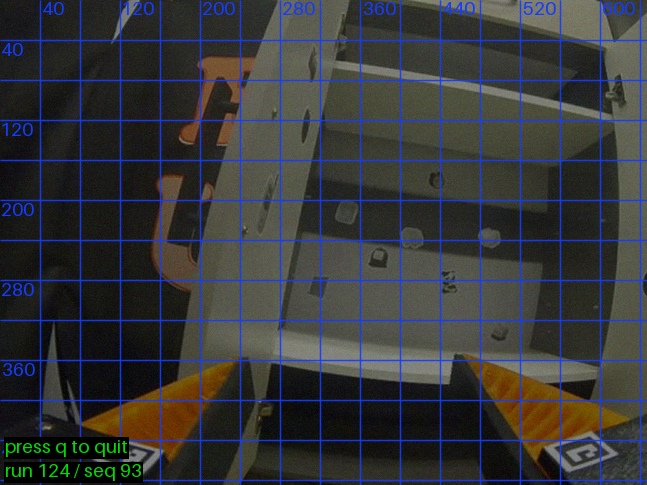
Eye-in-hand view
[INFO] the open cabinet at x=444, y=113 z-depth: 63.1 centimetres
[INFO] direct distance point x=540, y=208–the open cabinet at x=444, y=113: 35.2 centimetres
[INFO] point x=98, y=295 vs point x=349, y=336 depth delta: 27.9 centimetres
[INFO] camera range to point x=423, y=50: 69.1 centimetres
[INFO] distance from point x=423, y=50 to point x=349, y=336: 67.8 centimetres
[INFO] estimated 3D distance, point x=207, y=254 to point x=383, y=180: 61.3 centimetres
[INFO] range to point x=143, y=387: 116.5 centimetres
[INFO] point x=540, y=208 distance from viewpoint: 77.9 centimetres
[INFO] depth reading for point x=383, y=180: 80.8 centimetres
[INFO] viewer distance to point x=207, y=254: 24.9 centimetres
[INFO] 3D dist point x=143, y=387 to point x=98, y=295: 38.5 centimetres
